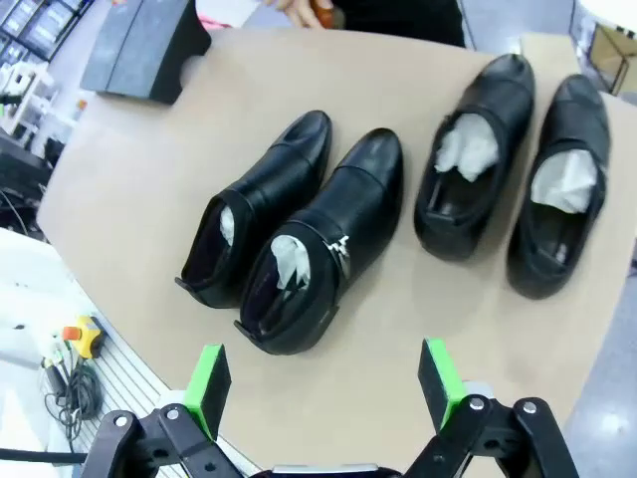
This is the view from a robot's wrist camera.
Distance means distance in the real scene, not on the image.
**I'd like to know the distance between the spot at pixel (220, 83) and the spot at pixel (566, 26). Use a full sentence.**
A straight line from the spot at pixel (220, 83) to the spot at pixel (566, 26) would be 1573 mm long.

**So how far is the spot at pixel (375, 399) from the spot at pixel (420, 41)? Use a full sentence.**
Going straight from the spot at pixel (375, 399) to the spot at pixel (420, 41) covers 467 mm.

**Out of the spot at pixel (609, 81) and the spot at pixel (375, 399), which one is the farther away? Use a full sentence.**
Of the spot at pixel (609, 81) and the spot at pixel (375, 399), the one sitting further away is the spot at pixel (609, 81).

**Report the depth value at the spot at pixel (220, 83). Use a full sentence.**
The camera sees the spot at pixel (220, 83) at a depth of 584 mm.

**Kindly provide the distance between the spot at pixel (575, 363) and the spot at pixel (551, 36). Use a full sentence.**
The direct distance between the spot at pixel (575, 363) and the spot at pixel (551, 36) works out to 1417 mm.

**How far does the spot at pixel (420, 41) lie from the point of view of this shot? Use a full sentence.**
From the viewpoint of this photo, the spot at pixel (420, 41) is 441 mm away.

